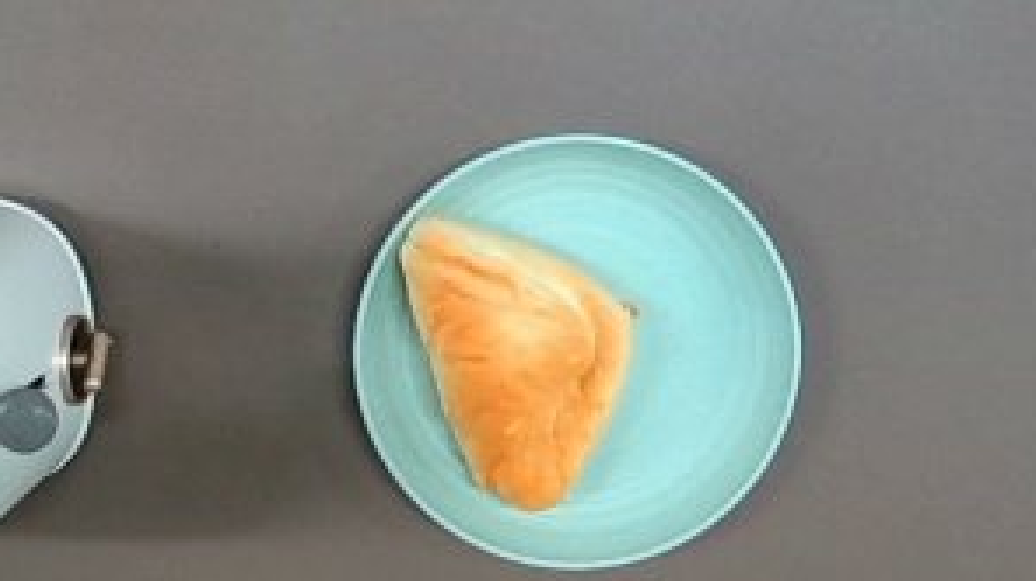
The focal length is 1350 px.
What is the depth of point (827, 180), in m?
0.60
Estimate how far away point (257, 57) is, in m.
0.60
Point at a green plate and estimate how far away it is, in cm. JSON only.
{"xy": [645, 222], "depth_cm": 60.0}
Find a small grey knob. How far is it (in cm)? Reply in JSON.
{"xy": [22, 418], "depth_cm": 47.9}
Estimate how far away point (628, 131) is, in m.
0.60
